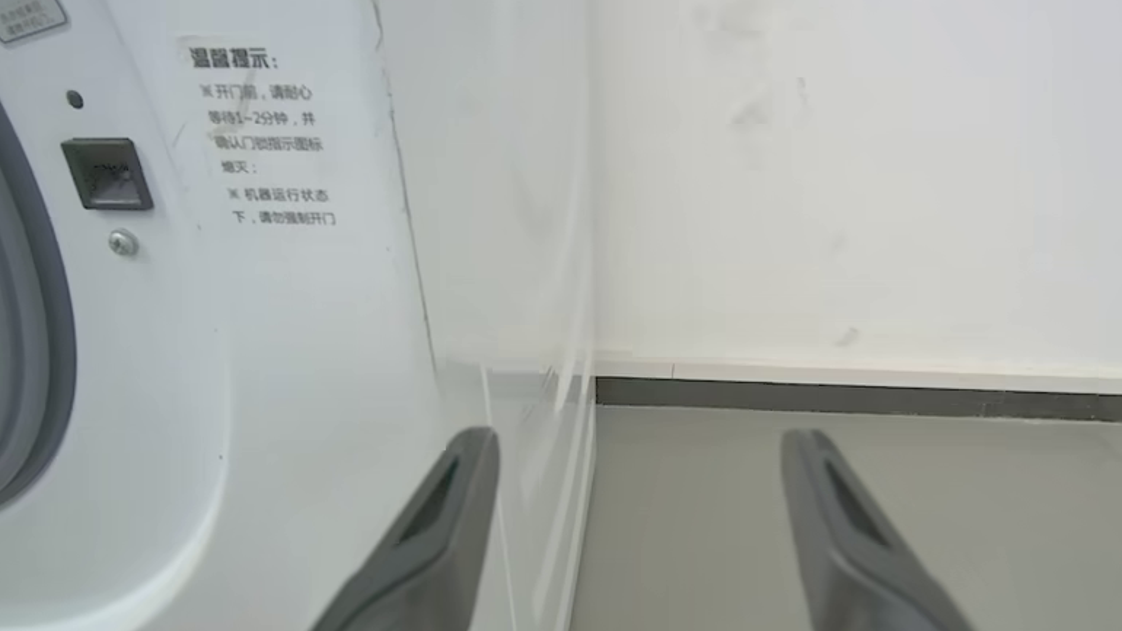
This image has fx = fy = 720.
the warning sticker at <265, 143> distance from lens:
19.3 cm.
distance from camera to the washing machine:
23.3 cm.
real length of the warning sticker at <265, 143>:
5.0 cm.
